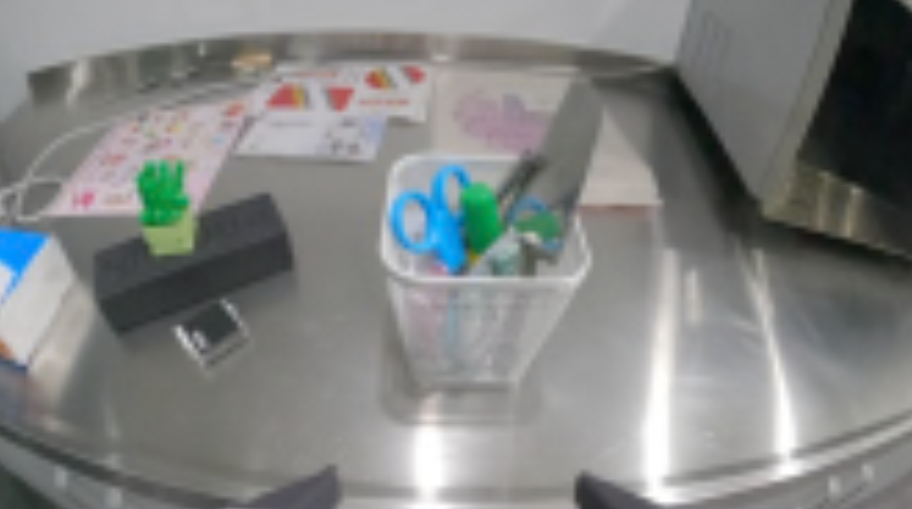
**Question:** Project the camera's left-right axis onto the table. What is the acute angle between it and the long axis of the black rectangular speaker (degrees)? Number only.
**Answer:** 32

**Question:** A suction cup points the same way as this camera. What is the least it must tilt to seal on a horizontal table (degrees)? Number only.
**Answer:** 45

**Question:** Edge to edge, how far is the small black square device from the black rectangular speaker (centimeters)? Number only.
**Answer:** 2

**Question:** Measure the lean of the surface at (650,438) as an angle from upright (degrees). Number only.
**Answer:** 90

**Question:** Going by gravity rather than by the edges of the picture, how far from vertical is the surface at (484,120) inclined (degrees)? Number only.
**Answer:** 90

